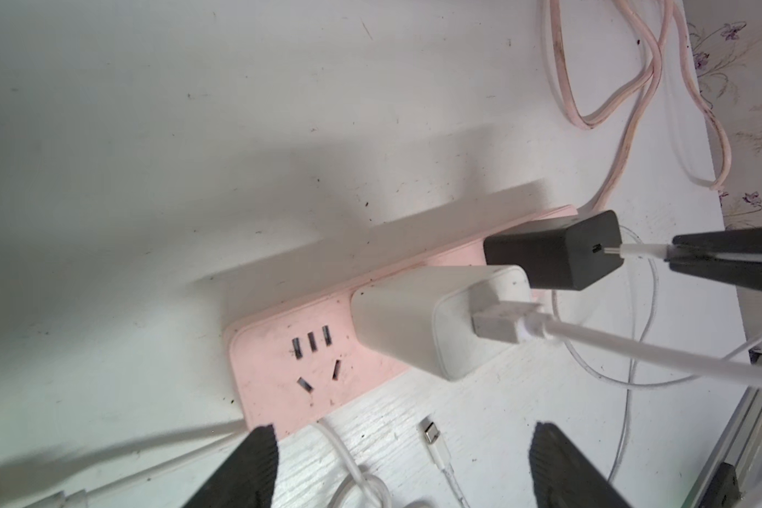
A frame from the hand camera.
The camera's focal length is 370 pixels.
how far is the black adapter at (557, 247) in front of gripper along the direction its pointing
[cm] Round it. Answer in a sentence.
Projected onto the approach axis, the distance from the fingertips to the black adapter at (557, 247) comes to 8 cm.
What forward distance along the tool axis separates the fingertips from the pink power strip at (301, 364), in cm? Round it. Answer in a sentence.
The pink power strip at (301, 364) lies ahead of the gripper tips, along the gripper axis, by 5 cm.
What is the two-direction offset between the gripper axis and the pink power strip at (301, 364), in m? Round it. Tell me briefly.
It's 0.04 m left and 0.02 m down.
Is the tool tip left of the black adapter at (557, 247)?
Yes
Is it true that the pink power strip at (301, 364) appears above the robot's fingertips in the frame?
Yes.
